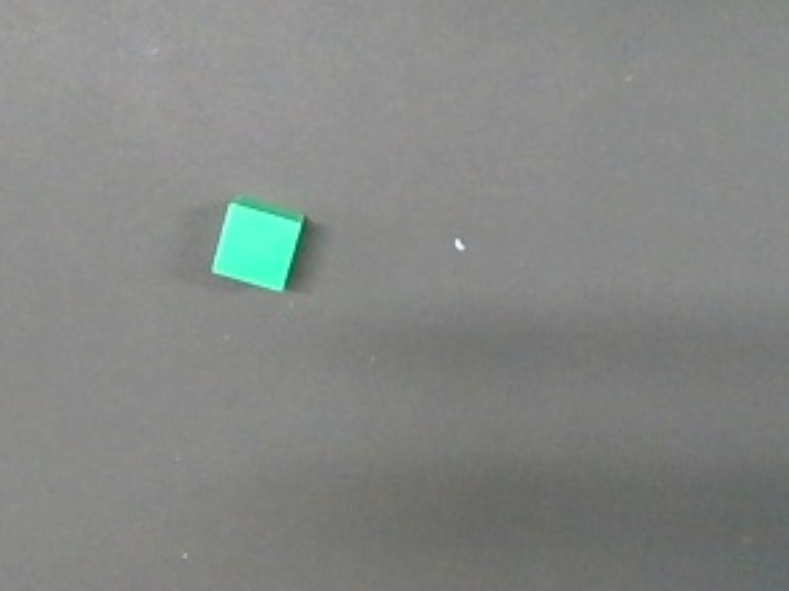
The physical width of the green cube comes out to 0.037 m.
